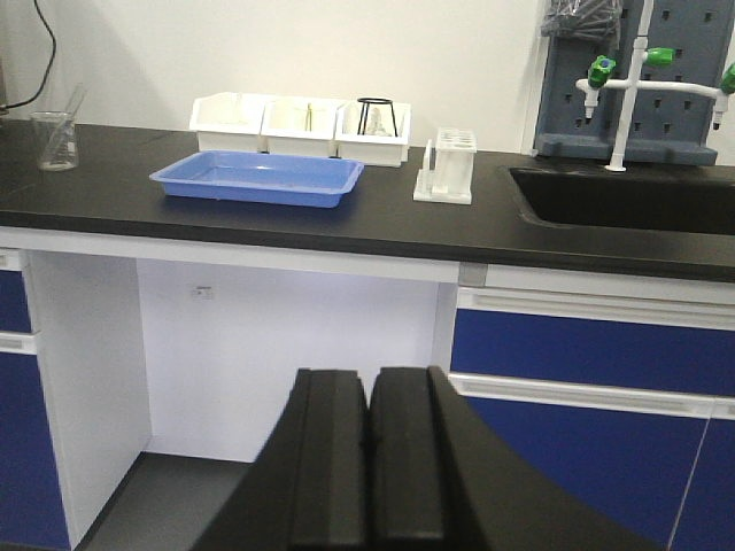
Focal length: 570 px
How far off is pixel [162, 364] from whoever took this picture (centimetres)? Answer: 135.0cm.
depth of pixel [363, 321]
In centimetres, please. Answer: 126.2cm.
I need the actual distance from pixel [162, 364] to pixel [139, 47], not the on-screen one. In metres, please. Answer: 0.808m.
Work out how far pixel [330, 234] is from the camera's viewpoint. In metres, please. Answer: 0.799m.
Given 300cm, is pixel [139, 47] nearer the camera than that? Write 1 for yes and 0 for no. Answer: 1
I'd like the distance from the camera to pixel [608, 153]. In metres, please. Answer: 1.328m.
